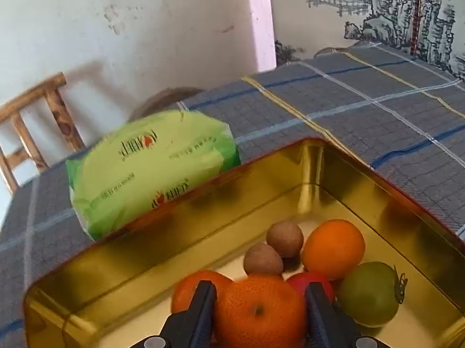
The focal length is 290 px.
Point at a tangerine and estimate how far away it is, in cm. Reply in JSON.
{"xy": [261, 313], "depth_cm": 9.7}
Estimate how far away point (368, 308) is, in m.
0.143
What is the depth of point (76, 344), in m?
0.159
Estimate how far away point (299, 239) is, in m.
0.185
